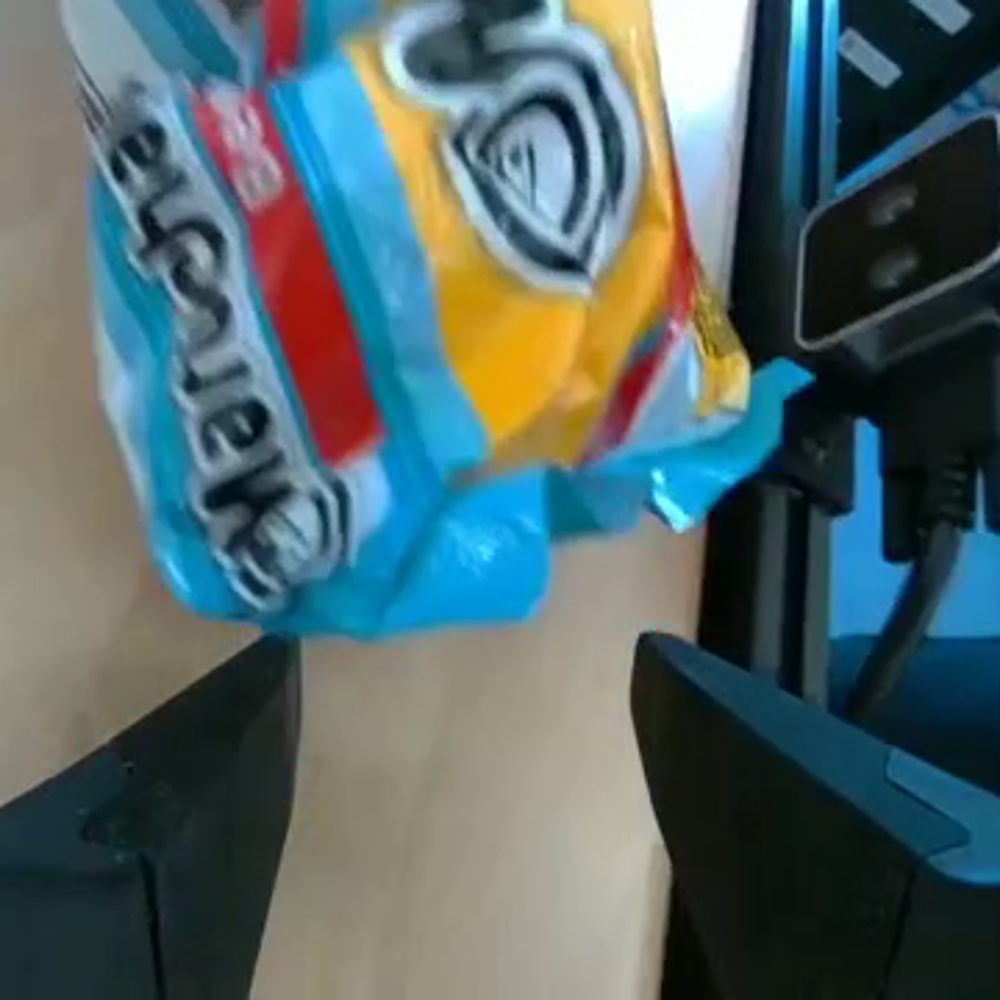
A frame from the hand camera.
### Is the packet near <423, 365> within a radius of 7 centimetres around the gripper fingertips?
yes

